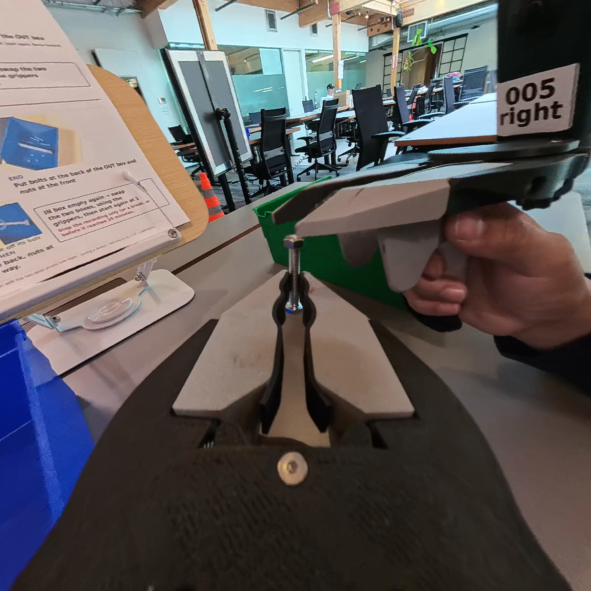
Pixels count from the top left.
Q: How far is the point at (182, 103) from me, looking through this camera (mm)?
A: about 691mm
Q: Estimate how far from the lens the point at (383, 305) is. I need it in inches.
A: about 13.1in
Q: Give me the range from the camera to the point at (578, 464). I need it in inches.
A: about 6.9in
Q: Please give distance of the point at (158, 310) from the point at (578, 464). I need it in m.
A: about 0.473m
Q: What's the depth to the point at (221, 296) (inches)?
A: about 15.7in
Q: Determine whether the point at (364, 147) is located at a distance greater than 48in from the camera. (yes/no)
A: yes
